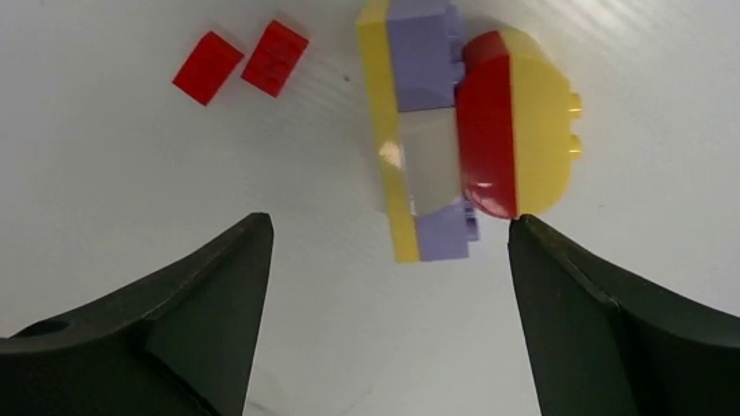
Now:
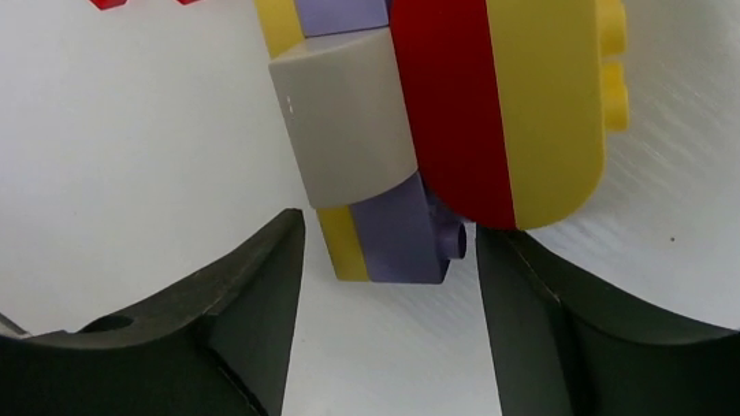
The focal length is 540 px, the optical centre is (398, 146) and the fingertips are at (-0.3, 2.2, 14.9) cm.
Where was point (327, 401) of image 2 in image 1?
[371, 370]
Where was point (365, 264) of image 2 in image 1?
[419, 250]
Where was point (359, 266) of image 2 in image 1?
[413, 251]
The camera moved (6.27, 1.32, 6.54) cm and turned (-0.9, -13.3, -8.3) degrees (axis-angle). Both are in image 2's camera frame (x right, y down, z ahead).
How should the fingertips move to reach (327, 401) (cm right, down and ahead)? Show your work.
Match in image 1: (371, 370)
Lens distortion: small
Without the rotation = (371, 370) rotated by (0.9, 13.3, 8.3) degrees = (465, 365)
Parallax in x = 465 - 327 = 138 px
Pixels from centre = 465 - 398 = 67 px
Depth = (focal length × move right - pixels from centre × move ahead) / parallax = (540 × 6.27 - 67 × 6.54) / 138 = (3385.8 - 438.18) / 138 = 2947.62 / 138 = 21.4 cm
Right of the camera = (x - centre x) × depth / focal length = (327 - 398) × 21.4 / 540 = -2.8 cm
Down from the camera = (y - centre y) × depth / focal length = (401 - 146) × 21.4 / 540 = 10.1 cm
Offset = (right, down, depth) - fingertips = (-2.8, 10.1, 21.4) - (-0.3, 2.2, 14.9) = (-2.5, 7.9, 6.5) cm
Between the fingers? no
